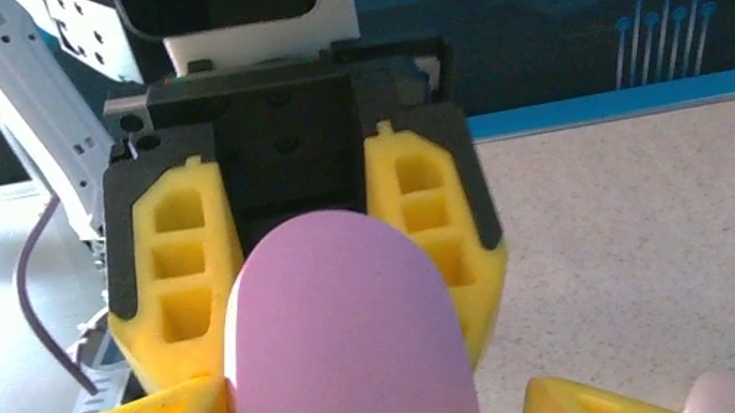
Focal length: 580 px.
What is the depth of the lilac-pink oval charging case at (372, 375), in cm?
9.0
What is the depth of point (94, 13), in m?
0.25
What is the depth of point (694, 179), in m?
0.62
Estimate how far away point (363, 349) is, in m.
0.09
